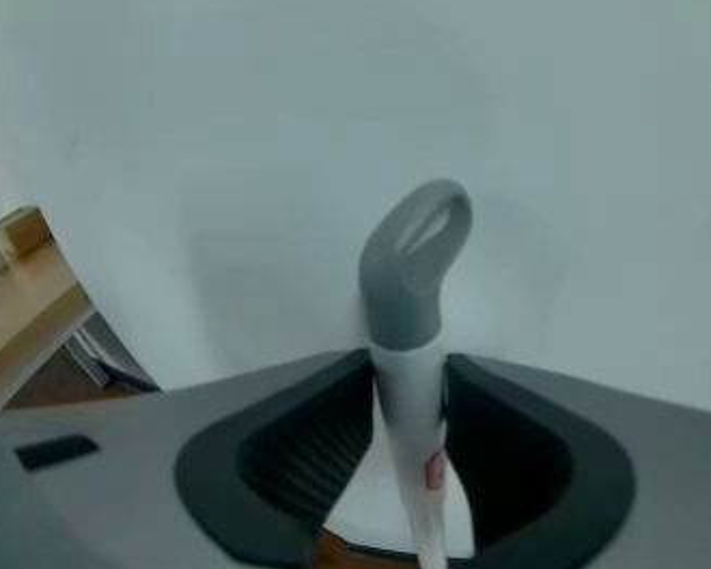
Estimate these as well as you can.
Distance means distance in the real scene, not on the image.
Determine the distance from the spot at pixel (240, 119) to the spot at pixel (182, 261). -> 8.0 centimetres
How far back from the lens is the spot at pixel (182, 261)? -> 14.3 centimetres
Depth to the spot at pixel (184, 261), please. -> 14.3 centimetres
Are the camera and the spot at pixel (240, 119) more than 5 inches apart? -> no
